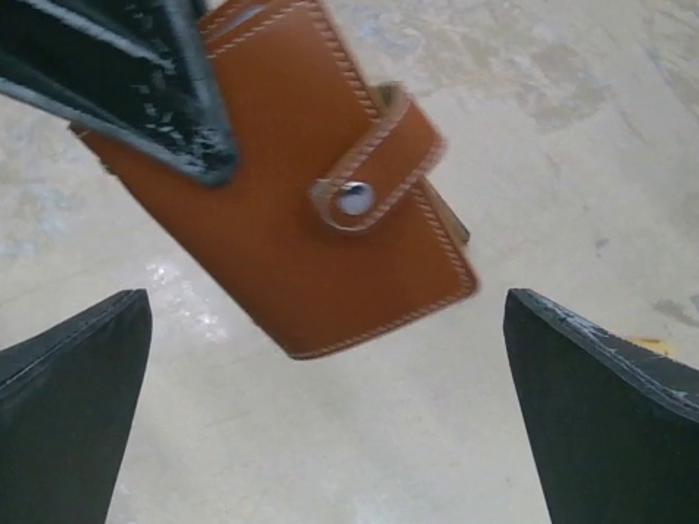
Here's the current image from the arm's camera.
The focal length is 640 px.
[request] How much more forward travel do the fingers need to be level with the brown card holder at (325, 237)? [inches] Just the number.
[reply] 1.4
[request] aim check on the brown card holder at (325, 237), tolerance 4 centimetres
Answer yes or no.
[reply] Yes.
